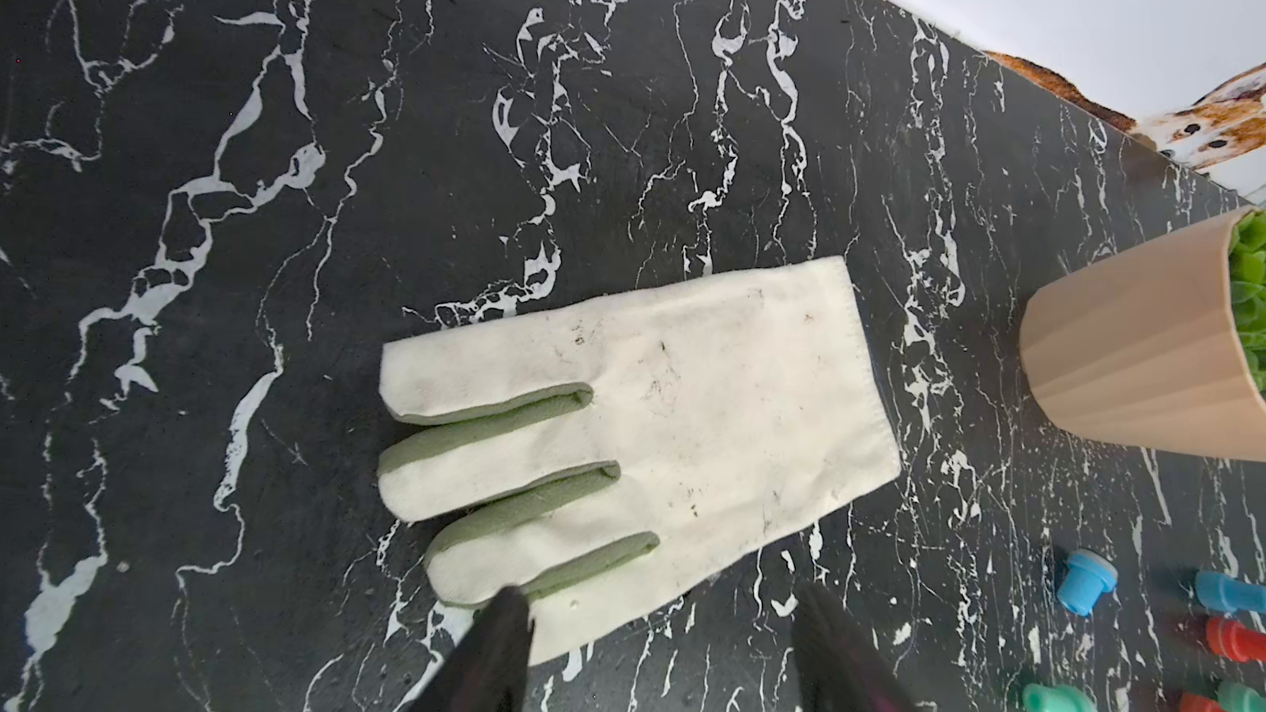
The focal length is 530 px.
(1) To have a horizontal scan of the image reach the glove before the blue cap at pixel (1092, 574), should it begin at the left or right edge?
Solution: Left
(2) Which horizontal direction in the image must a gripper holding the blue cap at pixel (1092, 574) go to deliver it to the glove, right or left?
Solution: Left
